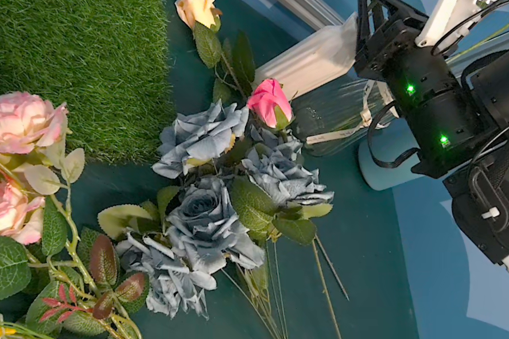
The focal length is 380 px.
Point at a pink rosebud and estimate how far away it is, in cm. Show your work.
Location: (269, 98)
Edges: (256, 89), (289, 119)
Apparent span = sqrt((289 - 256)^2 + (119 - 89)^2) = 45 px
Physical span ≈ 5.0 cm
Distance = focal length * physical span / apparent span = 380 * 5.0 / 45 = 42.2 cm
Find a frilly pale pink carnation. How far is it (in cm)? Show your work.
Location: (16, 122)
Edges: (16, 92), (16, 154)
Apparent span = 154 - 92 = 62 px
Physical span ≈ 3.8 cm
Distance = focal length * physical span / apparent span = 380 * 3.8 / 62 = 23.3 cm
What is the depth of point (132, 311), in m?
0.32
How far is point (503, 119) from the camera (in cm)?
30.1
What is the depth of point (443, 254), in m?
0.75
